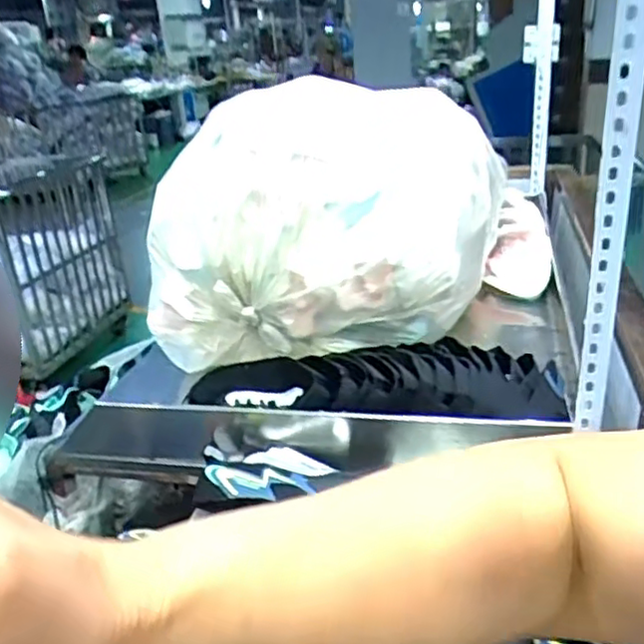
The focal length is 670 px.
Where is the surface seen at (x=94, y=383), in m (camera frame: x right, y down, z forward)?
(-0.549, 0.148, 1.607)

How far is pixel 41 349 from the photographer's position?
8.477ft

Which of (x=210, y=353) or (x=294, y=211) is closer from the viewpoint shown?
(x=294, y=211)

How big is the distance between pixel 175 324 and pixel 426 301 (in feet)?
1.316

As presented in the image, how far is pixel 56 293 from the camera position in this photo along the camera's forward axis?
2677mm

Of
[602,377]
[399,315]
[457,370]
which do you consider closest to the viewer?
[602,377]

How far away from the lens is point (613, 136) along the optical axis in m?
0.672

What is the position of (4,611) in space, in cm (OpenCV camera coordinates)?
(-6.1, 5.6, 12.8)

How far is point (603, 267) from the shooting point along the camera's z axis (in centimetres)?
71.9

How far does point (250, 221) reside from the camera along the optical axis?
98.8 cm

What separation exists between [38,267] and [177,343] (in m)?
1.766

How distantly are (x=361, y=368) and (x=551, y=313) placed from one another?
612 mm

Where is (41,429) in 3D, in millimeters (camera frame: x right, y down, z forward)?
(-551, 210, 1307)

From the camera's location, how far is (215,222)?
98.4 centimetres

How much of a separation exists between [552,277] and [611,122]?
0.985 metres

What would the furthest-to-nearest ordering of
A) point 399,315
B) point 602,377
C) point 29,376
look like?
point 29,376 > point 399,315 > point 602,377

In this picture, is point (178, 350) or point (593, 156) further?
point (593, 156)

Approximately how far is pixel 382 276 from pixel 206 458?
1.185 ft

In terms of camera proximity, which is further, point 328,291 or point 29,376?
point 29,376

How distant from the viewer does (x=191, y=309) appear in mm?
1052

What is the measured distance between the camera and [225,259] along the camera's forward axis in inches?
39.71

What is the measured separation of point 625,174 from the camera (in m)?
0.686
